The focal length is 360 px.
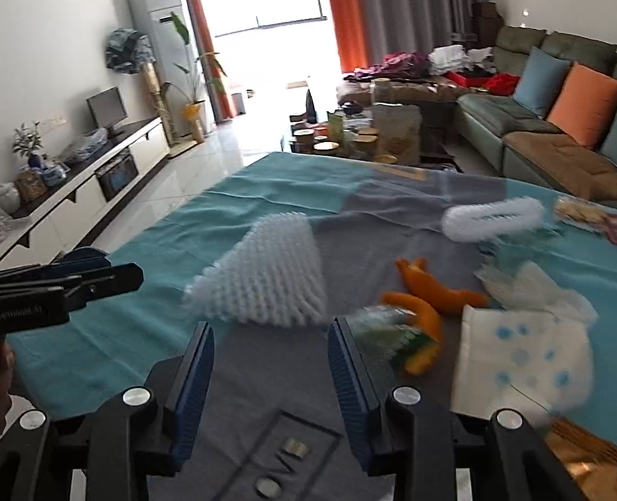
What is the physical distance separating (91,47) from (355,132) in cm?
249.2

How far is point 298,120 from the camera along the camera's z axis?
1421 millimetres

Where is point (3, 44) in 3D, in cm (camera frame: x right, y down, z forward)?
(-185.5, -130.3, 129.4)

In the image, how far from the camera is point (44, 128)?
179.3 cm

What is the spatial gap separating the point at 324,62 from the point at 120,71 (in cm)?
226.9

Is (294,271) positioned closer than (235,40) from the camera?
Yes

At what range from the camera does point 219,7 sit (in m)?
3.295

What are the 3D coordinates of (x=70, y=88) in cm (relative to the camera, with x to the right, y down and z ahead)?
(-173.9, -122.0, 199.6)

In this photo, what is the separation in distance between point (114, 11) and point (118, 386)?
3.585m

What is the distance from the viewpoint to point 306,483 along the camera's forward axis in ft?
0.496

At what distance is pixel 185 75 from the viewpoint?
2.999m

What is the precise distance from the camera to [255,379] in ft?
0.684

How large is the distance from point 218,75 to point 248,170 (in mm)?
3423

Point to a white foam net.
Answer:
(267, 277)

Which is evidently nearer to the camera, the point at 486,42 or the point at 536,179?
the point at 536,179

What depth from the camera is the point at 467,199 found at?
346 mm

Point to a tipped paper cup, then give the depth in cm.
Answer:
[527,364], 15.5 cm

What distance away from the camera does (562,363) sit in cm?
13.9

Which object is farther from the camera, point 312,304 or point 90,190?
point 90,190
